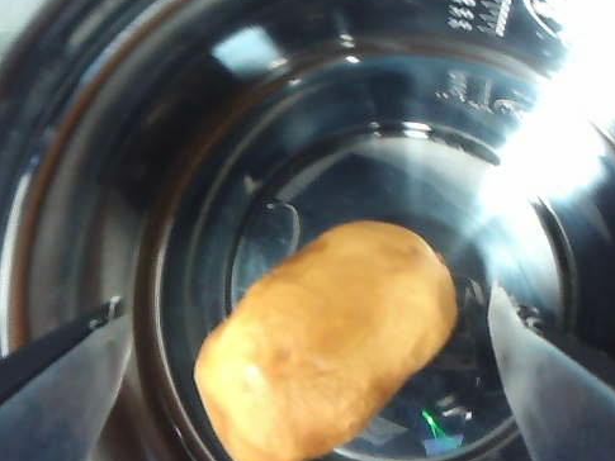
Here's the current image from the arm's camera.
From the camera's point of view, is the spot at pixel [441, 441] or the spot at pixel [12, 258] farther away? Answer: The spot at pixel [441, 441].
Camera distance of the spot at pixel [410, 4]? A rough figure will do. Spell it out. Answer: Seven inches.
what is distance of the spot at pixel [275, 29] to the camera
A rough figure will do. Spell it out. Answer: Seven inches.
